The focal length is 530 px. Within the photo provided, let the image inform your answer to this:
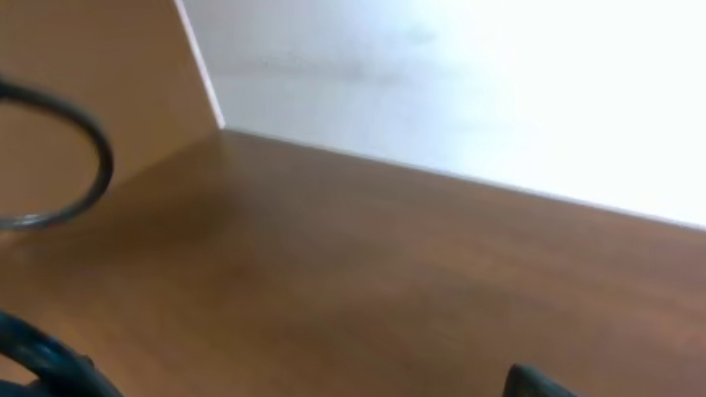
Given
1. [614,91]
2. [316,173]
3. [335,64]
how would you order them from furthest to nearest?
[316,173] → [335,64] → [614,91]

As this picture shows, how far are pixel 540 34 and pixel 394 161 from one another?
272mm

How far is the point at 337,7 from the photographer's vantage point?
2.157 feet

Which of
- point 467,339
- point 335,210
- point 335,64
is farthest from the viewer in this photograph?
point 335,64

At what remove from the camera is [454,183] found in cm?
66.0

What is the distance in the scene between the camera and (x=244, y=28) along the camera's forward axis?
2.667 feet

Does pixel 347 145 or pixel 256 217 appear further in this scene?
pixel 347 145

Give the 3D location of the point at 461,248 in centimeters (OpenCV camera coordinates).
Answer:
(10.8, 5.0, 54.5)

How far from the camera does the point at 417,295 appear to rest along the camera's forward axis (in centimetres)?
49.6

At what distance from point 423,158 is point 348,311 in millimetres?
263

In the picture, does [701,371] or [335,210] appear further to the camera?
[335,210]

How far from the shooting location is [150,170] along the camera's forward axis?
36.61 inches

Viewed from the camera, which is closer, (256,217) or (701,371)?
(701,371)

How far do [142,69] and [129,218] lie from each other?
27.9cm

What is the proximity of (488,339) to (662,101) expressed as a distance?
24.2 centimetres

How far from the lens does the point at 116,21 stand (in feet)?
2.75

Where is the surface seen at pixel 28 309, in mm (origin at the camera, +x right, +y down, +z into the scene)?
(-397, 137, 608)

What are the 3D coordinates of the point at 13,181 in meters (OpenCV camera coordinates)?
(-0.537, -0.027, 0.786)

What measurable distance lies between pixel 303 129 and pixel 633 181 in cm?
48.0

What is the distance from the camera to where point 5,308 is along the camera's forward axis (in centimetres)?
61.9

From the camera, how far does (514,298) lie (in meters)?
0.47

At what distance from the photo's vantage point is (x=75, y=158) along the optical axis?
84.4 centimetres

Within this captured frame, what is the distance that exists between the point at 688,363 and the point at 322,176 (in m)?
0.49
